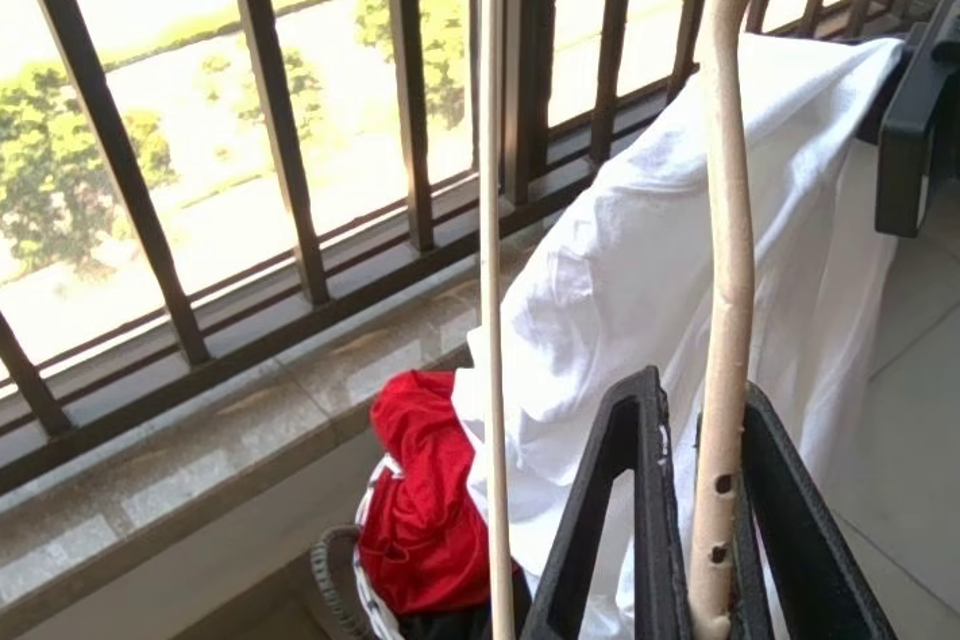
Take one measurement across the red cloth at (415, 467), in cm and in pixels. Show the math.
True span ≈ 20.3 cm
Edge pixels: (407, 373), (429, 612)
Apparent span = √((429 − 407)² + (612 − 373)²) = 240 px
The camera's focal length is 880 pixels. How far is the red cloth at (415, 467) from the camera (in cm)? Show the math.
Distance from the camera = focal length × true span / apparent span = 880 × 20.3 / 240 = 74.4 cm
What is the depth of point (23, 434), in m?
0.733
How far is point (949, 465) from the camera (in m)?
1.243
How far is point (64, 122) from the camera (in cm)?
59.7
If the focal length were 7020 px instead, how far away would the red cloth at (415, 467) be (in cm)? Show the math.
Distance from the camera = focal length × true span / apparent span = 7020 × 20.3 / 240 = 593.8 cm
